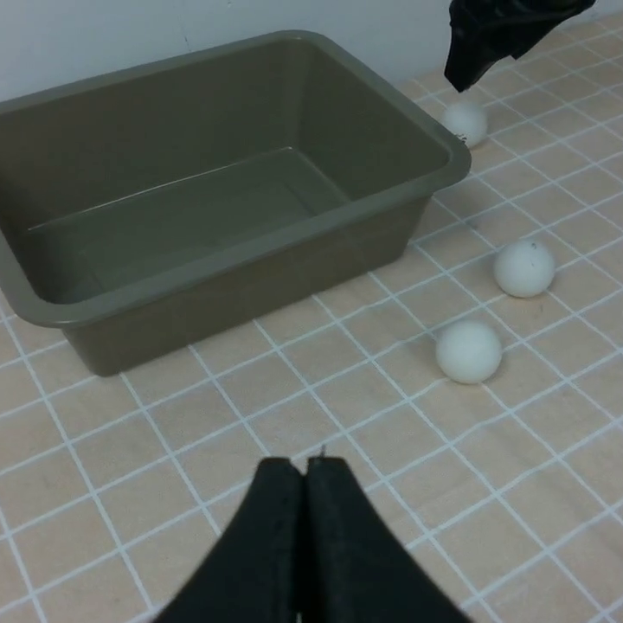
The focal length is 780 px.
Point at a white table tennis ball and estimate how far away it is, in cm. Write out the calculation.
Position in the image: (469, 347)
Endpoints: (436, 352), (501, 352)
Apparent size = 501 - 436 = 65 px
Real size ≈ 3.9 cm
Depth = focal length * real size / apparent size = 780 * 3.9 / 65 = 46.8 cm
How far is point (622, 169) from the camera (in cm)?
69.0
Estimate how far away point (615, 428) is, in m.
0.482
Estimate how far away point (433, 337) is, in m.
0.535
